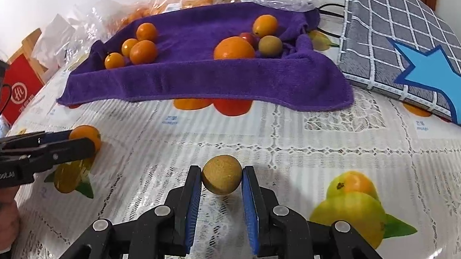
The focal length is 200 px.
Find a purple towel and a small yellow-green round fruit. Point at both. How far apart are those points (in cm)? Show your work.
Purple towel: pixel (303, 80), depth ≈ 15.8 cm
Small yellow-green round fruit: pixel (222, 171), depth ≈ 10.9 cm
Gap across the image ≈ 9.1 cm
Depth gap = 15.8 - 10.9 = 4.9 cm
Distance = √(gap across the image² + depth gap²) = √(9.1² + 4.9²) = 10.3 cm
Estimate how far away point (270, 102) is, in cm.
18.4
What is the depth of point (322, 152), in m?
0.137
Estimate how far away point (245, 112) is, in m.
0.182
